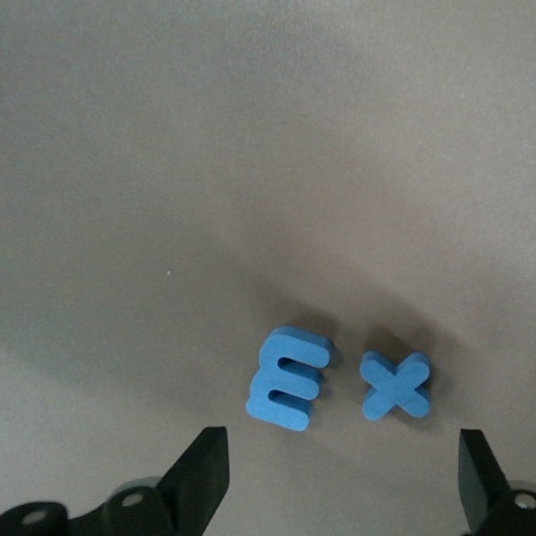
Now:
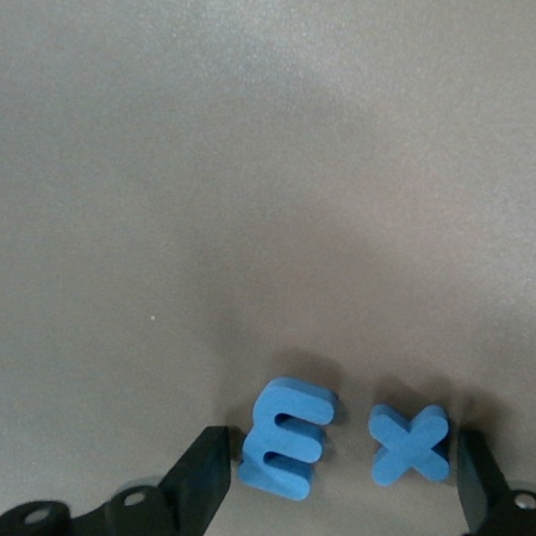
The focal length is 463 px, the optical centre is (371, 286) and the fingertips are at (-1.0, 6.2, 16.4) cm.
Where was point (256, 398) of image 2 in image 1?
[261, 344]
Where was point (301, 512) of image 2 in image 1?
[302, 441]
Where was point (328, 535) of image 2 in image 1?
[325, 460]
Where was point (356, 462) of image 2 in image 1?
[349, 399]
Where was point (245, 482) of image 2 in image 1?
[253, 415]
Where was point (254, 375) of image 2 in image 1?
[259, 324]
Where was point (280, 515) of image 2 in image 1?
[283, 443]
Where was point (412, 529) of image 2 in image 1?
[398, 457]
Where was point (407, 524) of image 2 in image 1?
[394, 454]
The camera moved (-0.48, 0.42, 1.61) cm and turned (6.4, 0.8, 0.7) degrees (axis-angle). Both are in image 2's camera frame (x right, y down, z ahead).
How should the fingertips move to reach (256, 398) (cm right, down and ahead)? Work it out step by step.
Match in image 1: (261, 344)
Lens distortion: small
Without the rotation = (261, 344) rotated by (-6.4, -0.8, -0.7) degrees = (253, 399)
Shift in x = 253 - 256 = -3 px, too small to triangulate
Depth by eye ≈ 14.6 cm
Right of the camera = (x - centre x) * depth / focal length = (256 - 371) * 14.6 / 463 = -3.6 cm
Down from the camera = (y - centre y) * depth / focal length = (398 - 286) * 14.6 / 463 = 3.5 cm
From the fingertips = (right, down, depth) - fingertips = (-3.6, 3.5, 14.6) - (-1.0, 6.2, 16.4) = (-2.6, -2.7, -1.8) cm
Would the fingertips close on that exact spot? no
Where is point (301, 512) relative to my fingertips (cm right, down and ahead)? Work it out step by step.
Match in image 1: (302, 441)
Lens distortion: small
Without the rotation = (302, 441) rotated by (-6.4, -0.8, -0.7) degrees = (294, 502)
Shift in y = 502 - 512 = -10 px
Pixels from centre = 502 - 286 = 216 px
Depth = (focal length * move down - pixels from centre * move ahead) / shift = (463 * 0.42 - 216 * 1.61) / (-10) = (194.46 - 347.76) / (-10) = -153.3 / (-10) = 15.3 cm
Right of the camera = (x - centre x) * depth / focal length = (301 - 371) * 15.3 / 463 = -2.3 cm
Down from the camera = (y - centre y) * depth / focal length = (512 - 286) * 15.3 / 463 = 7.5 cm
From the fingertips = (right, down, depth) - fingertips = (-2.3, 7.5, 15.3) - (-1.0, 6.2, 16.4) = (-1.3, 1.3, -1.1) cm
Would the fingertips close on that exact spot? maybe
